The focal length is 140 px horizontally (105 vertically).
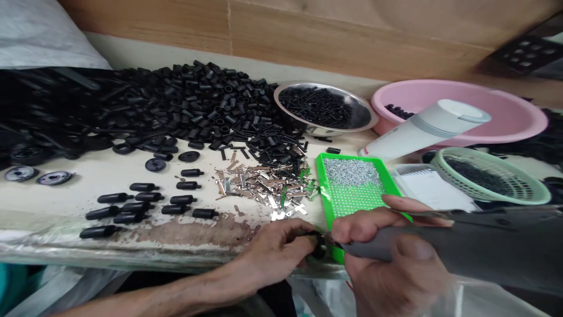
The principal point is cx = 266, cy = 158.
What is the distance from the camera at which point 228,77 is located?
15.39 inches

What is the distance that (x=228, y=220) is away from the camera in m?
0.230

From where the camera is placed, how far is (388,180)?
0.286 m

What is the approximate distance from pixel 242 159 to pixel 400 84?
54.3 centimetres

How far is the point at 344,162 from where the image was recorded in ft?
1.016

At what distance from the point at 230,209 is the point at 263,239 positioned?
0.321 ft

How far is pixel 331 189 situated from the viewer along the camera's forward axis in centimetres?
27.9

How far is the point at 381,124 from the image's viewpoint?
38.0 cm

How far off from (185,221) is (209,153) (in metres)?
0.171

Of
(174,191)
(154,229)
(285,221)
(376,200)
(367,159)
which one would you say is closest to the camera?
(285,221)

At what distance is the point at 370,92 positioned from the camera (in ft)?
1.457

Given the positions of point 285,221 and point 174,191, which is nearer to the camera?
point 285,221

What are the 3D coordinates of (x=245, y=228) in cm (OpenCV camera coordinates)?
(-3.4, 15.3, 22.6)

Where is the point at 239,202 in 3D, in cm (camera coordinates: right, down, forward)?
(-4.9, 10.6, 25.0)

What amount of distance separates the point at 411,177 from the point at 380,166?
5.9cm

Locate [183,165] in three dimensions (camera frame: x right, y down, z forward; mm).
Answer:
(-172, 19, 284)

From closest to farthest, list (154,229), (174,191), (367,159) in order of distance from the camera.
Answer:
(154,229) → (174,191) → (367,159)

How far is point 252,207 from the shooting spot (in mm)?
247

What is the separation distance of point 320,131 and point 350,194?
0.210 meters

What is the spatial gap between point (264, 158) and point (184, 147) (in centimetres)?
18.4

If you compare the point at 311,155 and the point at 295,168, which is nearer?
the point at 295,168

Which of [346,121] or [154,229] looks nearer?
[154,229]

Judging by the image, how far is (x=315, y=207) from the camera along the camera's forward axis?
262 millimetres
